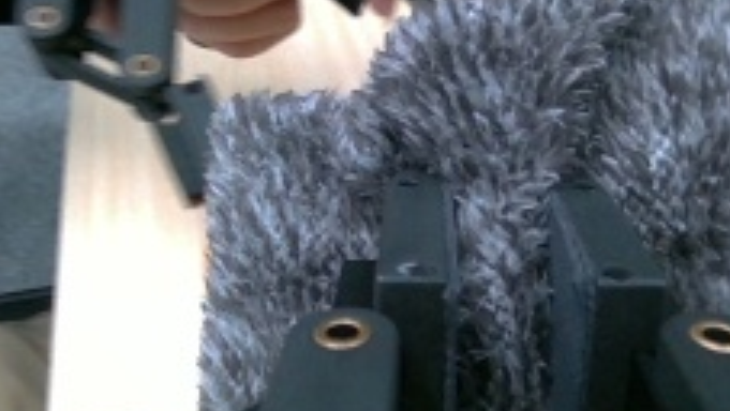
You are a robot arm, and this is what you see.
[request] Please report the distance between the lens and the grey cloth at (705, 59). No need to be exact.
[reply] Approximately 9 centimetres
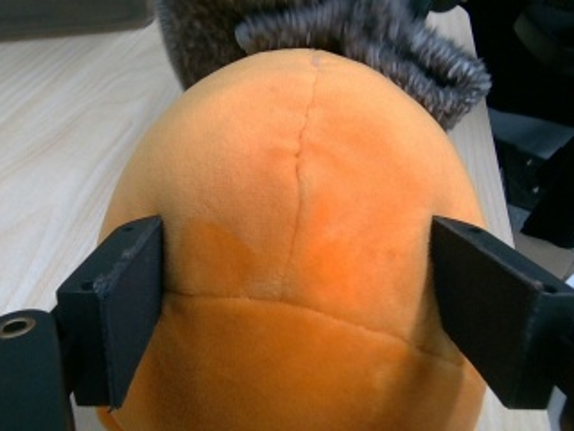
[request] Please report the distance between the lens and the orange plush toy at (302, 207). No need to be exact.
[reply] Approximately 8 centimetres
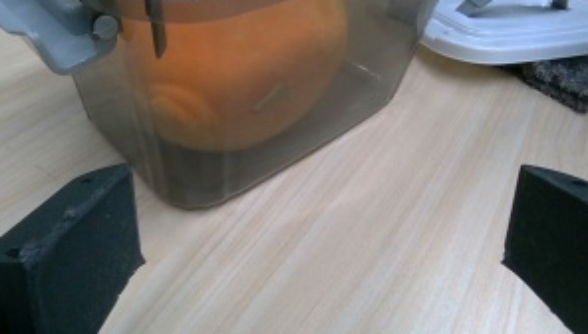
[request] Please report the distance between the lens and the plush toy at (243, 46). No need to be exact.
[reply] Approximately 17 centimetres
